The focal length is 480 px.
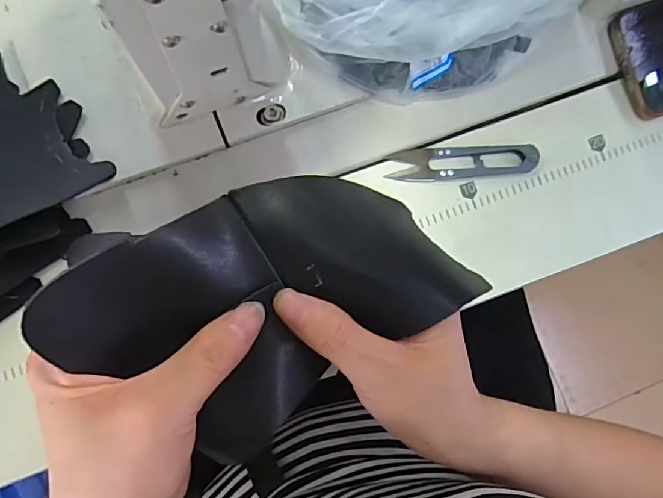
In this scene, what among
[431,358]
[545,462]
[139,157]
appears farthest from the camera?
[139,157]

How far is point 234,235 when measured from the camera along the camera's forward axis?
0.206 meters

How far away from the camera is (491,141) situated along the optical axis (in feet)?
1.111

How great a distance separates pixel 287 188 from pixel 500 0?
172 mm

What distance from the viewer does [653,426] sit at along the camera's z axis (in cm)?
149.5

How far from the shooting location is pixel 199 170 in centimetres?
32.3

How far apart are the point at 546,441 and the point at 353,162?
0.208m

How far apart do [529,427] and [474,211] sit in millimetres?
150

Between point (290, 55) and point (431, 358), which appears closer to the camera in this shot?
point (431, 358)

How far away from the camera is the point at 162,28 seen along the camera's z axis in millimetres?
209

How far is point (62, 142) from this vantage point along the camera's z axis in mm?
302

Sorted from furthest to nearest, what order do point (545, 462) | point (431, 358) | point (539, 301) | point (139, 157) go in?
1. point (539, 301)
2. point (139, 157)
3. point (545, 462)
4. point (431, 358)

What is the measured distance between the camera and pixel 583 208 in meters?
0.334

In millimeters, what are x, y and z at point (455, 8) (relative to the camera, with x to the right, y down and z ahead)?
(71, -137, 288)

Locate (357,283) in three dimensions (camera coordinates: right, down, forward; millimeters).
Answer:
(12, 16, 214)

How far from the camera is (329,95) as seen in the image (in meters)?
0.326

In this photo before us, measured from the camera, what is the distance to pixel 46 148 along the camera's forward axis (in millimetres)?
299

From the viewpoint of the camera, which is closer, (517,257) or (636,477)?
(636,477)

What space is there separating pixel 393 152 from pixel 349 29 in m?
0.087

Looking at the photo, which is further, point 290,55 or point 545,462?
point 290,55

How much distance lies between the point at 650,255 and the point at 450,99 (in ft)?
3.238

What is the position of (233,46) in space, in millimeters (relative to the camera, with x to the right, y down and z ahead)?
(-47, -98, 244)

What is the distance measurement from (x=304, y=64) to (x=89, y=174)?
150 millimetres
